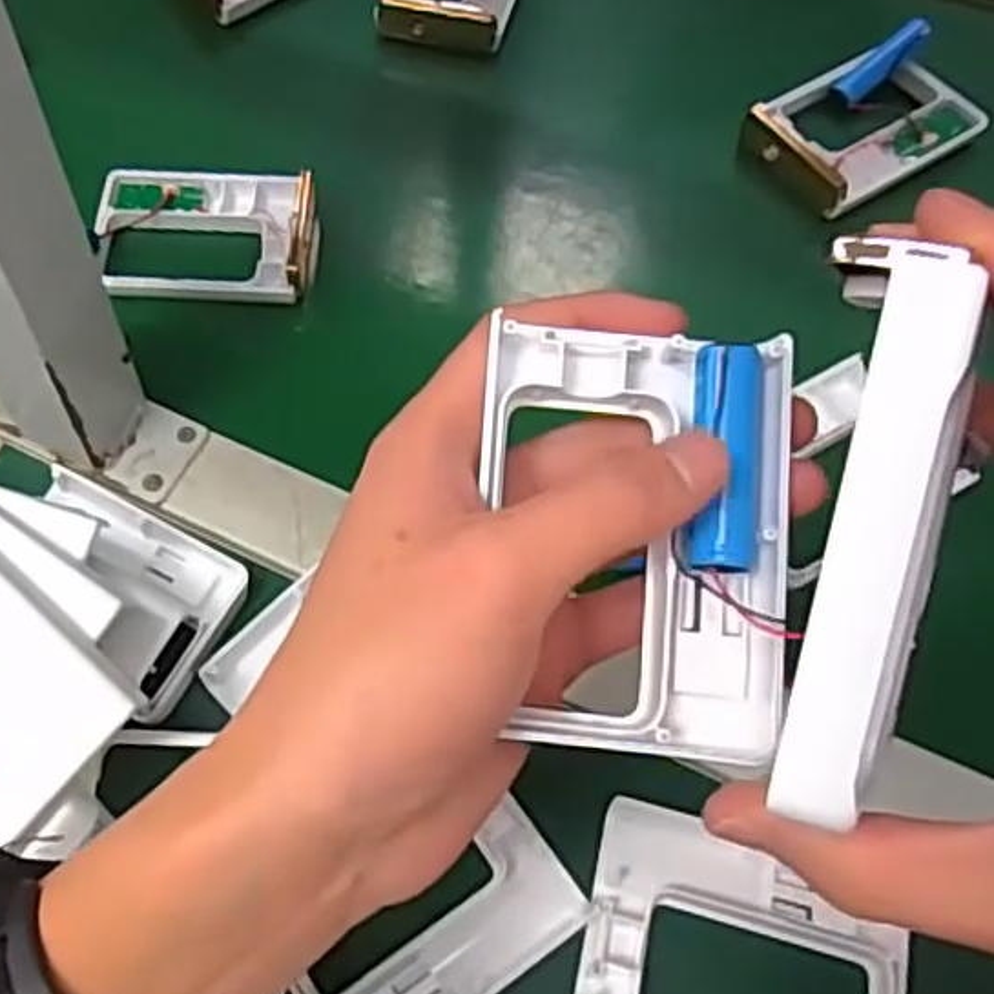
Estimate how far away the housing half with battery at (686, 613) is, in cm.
24.1
